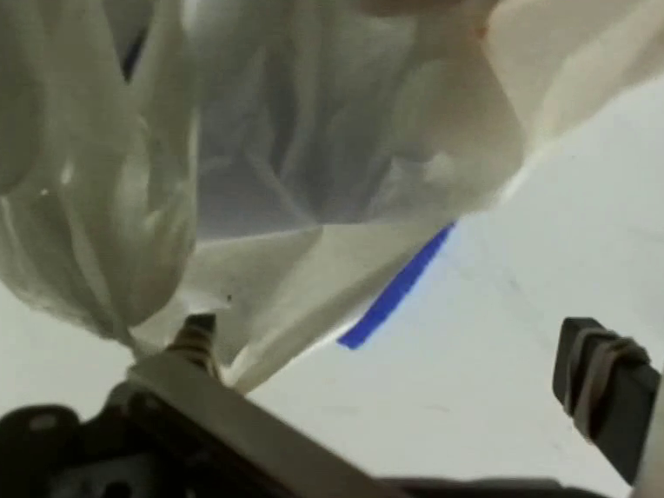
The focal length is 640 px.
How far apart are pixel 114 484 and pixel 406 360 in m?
0.15

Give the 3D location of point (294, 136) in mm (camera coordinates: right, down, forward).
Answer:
(-11, -33, 187)

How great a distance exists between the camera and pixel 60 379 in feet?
0.87

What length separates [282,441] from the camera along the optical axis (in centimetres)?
9.2

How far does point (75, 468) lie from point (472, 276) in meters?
0.16

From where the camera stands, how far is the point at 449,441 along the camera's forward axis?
25.8cm

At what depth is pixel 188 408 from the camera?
0.348 feet

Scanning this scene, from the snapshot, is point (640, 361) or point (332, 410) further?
point (332, 410)

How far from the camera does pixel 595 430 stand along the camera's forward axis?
151 mm

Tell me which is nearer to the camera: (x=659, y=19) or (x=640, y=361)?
(x=640, y=361)

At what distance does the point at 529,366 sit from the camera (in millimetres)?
240

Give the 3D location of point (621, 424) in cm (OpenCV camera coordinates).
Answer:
(6.1, 3.7, 14.1)

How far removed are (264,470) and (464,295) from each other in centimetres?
15.7

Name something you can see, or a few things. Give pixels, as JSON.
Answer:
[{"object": "blue strip", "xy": [396, 288]}]

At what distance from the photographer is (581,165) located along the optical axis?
0.684 feet

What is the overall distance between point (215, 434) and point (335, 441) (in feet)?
0.59

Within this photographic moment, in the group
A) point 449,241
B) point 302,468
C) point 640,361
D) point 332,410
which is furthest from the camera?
point 332,410

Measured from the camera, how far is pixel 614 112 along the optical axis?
201 mm
